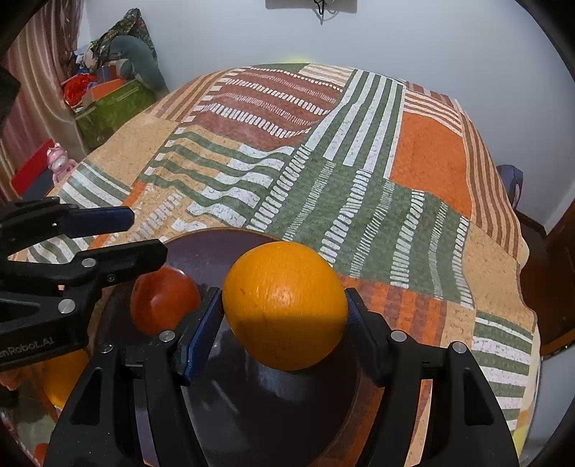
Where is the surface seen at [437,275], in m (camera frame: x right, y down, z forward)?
(0.144, 0.034, 0.165)

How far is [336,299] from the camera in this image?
0.094m

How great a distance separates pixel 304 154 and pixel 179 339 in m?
0.219

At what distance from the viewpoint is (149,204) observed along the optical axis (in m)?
0.218

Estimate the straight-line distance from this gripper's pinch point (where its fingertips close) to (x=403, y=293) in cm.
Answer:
9.6

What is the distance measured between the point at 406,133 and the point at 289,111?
16.9 cm

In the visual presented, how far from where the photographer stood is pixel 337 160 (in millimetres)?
238

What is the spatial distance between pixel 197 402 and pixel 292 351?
87 millimetres

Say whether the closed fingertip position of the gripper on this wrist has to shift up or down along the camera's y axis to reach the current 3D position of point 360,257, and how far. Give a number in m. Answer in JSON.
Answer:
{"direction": "up", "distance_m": 0.020}

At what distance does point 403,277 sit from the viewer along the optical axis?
164 millimetres

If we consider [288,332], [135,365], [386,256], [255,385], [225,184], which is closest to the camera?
[135,365]

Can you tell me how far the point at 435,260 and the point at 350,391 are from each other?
15.4cm

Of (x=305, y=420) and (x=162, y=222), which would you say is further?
(x=162, y=222)

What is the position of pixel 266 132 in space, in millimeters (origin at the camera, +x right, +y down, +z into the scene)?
(-19, -138, 265)

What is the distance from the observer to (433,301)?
0.140 metres

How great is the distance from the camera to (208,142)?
0.846 feet

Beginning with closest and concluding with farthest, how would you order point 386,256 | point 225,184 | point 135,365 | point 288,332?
point 135,365
point 288,332
point 386,256
point 225,184

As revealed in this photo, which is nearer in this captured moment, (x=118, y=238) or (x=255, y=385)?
(x=255, y=385)

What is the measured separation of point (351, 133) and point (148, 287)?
27.7 centimetres

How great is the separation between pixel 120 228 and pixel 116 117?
1354 mm

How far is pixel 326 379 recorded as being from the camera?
0.108m

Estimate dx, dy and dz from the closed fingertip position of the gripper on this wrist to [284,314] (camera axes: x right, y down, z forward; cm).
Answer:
(0.0, -0.6, -4.3)

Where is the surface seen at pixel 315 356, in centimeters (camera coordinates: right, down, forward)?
(1.6, 5.4, 9.0)

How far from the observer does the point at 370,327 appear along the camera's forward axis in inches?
3.03

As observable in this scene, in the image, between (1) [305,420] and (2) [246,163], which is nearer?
(1) [305,420]

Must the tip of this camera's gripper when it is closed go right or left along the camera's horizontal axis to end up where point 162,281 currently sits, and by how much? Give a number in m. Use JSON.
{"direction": "left", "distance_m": 0.075}

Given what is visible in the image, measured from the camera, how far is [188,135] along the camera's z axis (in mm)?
251
